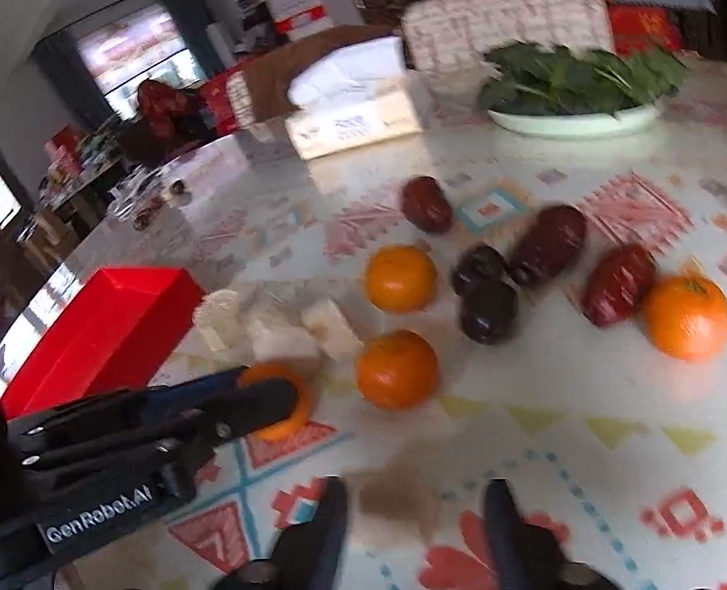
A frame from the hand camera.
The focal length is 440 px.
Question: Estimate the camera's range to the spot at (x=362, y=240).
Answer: 30.1 centimeters.

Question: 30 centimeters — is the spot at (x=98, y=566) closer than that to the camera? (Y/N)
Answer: Y.

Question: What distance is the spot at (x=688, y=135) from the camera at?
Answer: 26.9 centimeters.

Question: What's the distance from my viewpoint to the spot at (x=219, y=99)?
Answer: 269.7 centimeters.

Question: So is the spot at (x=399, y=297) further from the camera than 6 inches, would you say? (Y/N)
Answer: Y.

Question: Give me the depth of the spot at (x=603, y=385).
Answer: 15.0 centimeters.

